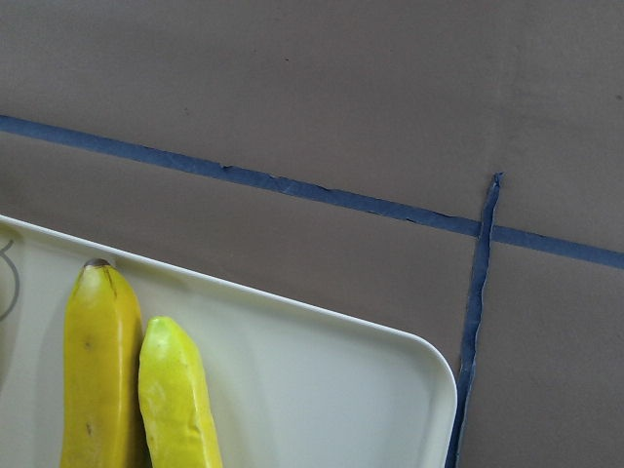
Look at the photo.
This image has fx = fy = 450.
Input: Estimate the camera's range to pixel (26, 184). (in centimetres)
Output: Roughly 26.5cm.
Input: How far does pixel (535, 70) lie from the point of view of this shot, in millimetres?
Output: 299mm from the camera.
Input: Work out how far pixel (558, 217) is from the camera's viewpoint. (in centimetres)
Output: About 28.3cm.
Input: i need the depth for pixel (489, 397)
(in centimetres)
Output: I'd say 26.2cm.
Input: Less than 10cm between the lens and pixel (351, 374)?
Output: No
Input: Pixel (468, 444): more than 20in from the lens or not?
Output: No
